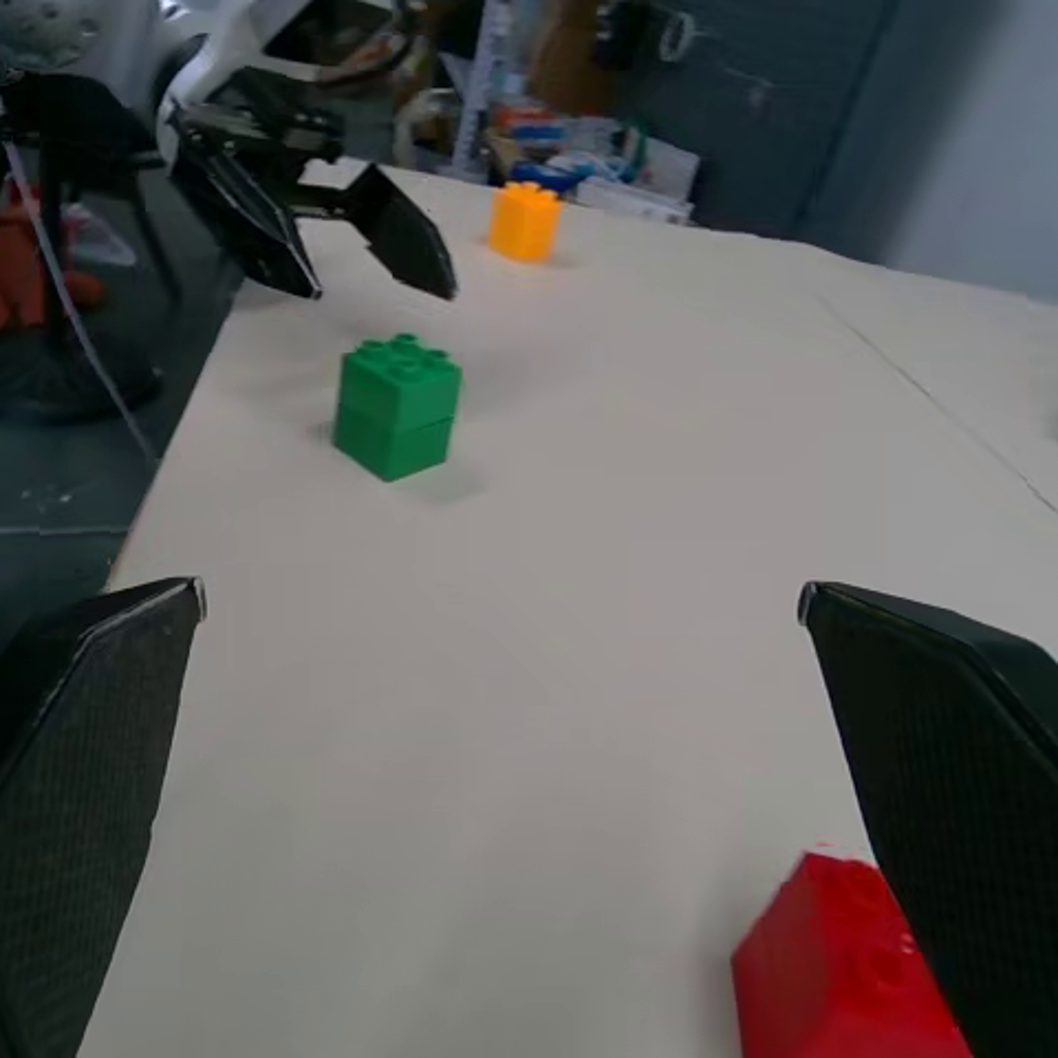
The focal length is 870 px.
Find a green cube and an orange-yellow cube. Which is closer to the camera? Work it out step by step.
Green cube: pixel (402, 384), depth ≈ 29.1 cm
Orange-yellow cube: pixel (523, 208), depth ≈ 53.5 cm
Depths: 29.1 < 53.5
Answer: green cube
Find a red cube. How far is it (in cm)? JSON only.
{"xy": [832, 981], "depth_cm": 14.1}
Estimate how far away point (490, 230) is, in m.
0.572
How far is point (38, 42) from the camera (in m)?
0.339
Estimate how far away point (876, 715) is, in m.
0.086
